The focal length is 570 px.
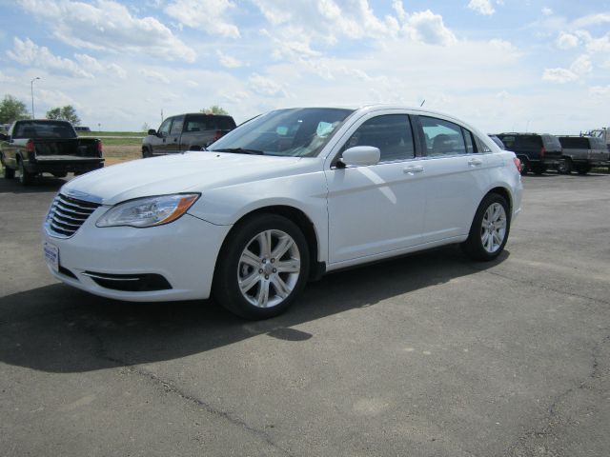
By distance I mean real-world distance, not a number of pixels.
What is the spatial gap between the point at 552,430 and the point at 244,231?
2270 millimetres

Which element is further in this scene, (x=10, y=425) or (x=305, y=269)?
(x=305, y=269)

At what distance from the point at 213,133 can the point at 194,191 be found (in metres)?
12.9

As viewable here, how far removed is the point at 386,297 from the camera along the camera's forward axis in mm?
4941

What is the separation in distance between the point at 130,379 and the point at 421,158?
3.35 m

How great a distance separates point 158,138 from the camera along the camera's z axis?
17.7 metres

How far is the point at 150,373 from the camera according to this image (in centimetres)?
334

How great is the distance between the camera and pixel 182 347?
3754 millimetres

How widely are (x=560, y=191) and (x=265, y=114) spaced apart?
1347 cm

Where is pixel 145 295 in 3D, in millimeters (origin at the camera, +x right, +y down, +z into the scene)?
(-1068, 449, 3785)

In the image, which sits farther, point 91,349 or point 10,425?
point 91,349

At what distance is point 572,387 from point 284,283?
2.09m

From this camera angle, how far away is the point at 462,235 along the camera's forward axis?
593cm

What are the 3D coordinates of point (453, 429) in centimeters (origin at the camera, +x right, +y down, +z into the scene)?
(73, 100, 280)

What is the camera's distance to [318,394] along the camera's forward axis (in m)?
3.13

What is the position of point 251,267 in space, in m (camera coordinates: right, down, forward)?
(-0.40, 0.29, 4.19)

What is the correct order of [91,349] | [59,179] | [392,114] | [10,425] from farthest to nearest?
[59,179] > [392,114] > [91,349] > [10,425]

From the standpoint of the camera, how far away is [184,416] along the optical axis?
2859 millimetres

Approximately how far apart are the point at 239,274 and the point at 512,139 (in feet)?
77.1

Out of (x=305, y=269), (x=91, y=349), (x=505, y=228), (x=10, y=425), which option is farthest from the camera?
(x=505, y=228)

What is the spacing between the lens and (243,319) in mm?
4215

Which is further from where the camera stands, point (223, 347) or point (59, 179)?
point (59, 179)

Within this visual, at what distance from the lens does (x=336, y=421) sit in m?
2.85
